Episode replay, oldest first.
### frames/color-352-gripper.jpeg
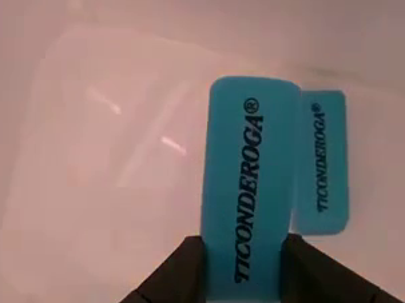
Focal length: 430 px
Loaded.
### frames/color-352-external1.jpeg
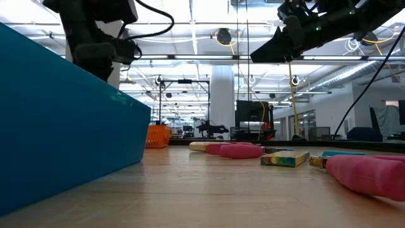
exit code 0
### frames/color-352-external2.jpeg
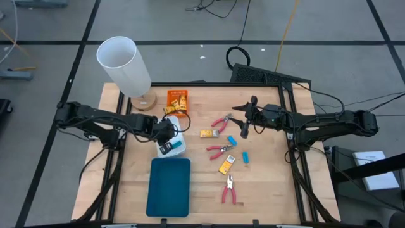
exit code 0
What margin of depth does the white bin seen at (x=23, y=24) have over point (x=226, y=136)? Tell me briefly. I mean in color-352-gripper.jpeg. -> That's about 7.8 cm.
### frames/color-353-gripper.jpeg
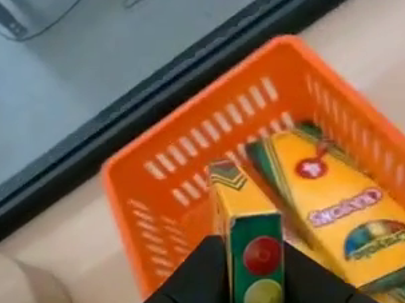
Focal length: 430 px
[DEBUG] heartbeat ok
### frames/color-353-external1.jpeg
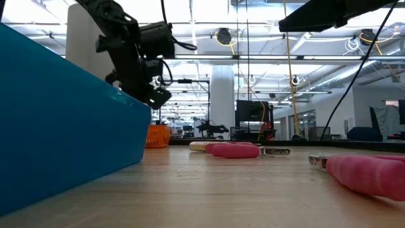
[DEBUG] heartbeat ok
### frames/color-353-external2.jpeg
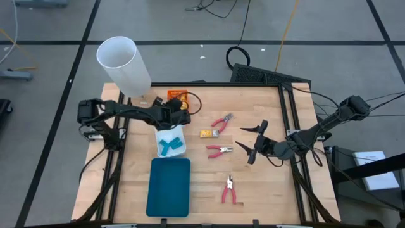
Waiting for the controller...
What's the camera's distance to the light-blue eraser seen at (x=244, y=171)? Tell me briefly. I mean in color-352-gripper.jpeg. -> I'd estimate 9.9 cm.
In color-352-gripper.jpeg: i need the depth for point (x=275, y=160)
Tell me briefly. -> About 9.9 cm from the camera.
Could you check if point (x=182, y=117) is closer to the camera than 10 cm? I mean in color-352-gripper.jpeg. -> No
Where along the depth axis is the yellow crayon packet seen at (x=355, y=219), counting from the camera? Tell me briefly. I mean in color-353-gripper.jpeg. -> The depth is 17.2 cm.
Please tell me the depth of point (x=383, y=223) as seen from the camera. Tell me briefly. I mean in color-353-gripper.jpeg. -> The depth is 16.7 cm.
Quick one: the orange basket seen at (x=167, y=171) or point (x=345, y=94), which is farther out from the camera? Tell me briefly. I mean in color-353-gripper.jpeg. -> It would be the orange basket seen at (x=167, y=171).
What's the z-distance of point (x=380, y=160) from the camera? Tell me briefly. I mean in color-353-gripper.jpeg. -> About 16.9 cm.
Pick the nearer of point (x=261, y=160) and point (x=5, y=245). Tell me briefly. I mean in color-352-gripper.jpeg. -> Looks like point (x=261, y=160).
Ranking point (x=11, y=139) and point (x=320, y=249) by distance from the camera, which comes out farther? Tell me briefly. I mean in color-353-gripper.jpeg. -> Point (x=11, y=139) is further away.
